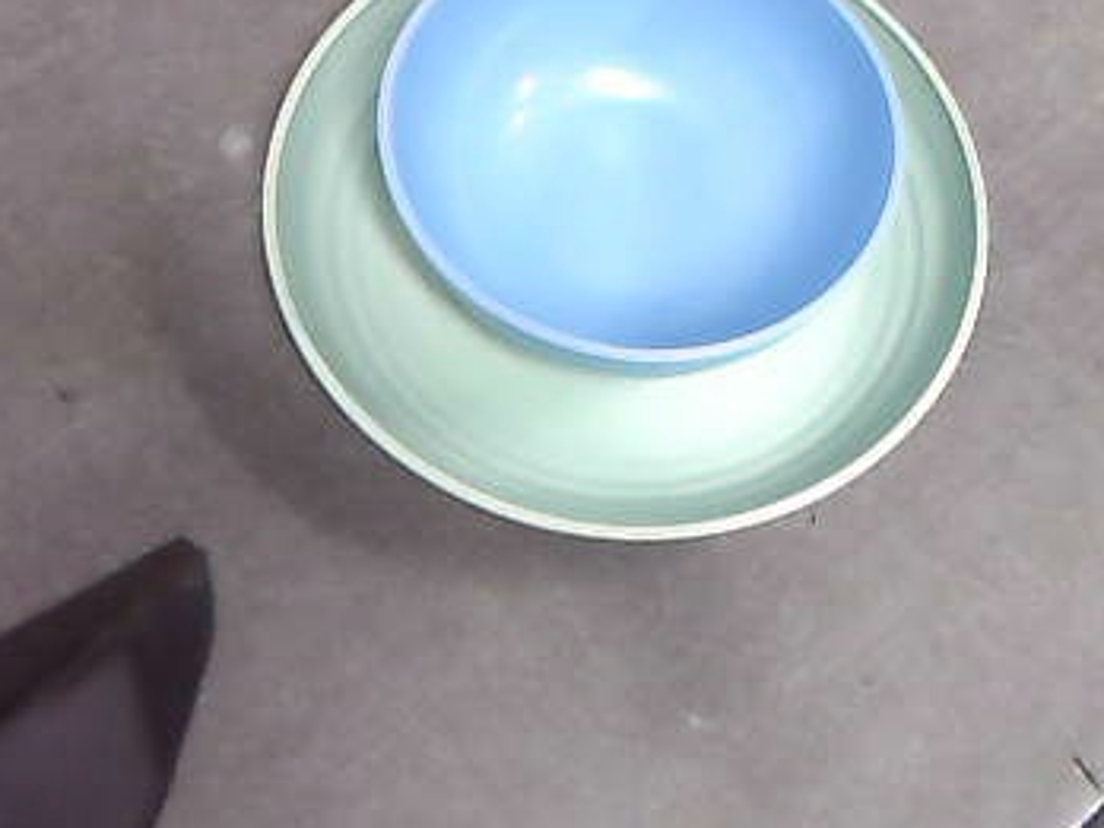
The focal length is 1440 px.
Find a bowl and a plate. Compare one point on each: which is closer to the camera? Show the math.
Bowl: pixel (636, 131), depth ≈ 42.8 cm
Plate: pixel (667, 452), depth ≈ 37.3 cm
Compare the depths: 37.3 < 42.8
Answer: plate
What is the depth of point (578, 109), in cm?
42.7
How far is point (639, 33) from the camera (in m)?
0.43
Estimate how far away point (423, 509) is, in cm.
37.6
